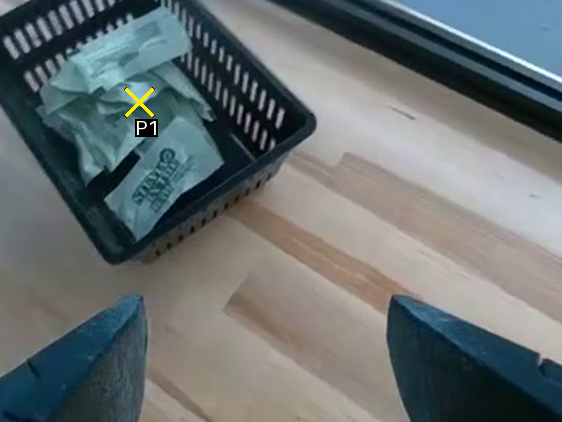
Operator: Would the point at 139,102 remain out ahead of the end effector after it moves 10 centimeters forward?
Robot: Yes
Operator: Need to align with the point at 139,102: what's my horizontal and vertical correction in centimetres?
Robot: About 5.6 centimeters to the left and 1.8 centimeters up.
